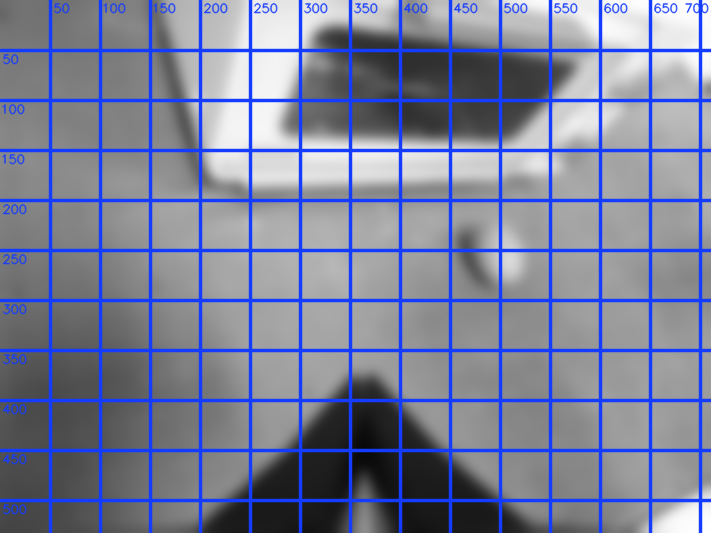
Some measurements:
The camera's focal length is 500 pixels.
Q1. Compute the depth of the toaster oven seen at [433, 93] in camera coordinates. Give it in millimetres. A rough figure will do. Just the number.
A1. 369

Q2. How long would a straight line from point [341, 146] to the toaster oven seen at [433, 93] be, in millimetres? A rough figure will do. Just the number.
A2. 77

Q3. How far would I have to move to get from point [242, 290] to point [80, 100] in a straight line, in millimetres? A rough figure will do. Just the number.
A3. 194

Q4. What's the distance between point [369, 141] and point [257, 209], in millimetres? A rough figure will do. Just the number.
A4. 102

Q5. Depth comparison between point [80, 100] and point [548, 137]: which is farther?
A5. point [548, 137]

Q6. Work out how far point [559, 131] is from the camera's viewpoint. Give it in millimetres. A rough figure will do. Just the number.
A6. 469

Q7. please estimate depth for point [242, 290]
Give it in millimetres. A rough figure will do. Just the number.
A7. 355

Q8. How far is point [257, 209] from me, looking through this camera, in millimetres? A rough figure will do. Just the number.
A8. 396

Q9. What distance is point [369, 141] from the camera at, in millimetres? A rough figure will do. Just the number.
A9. 388

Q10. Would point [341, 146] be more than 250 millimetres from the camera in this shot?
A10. yes

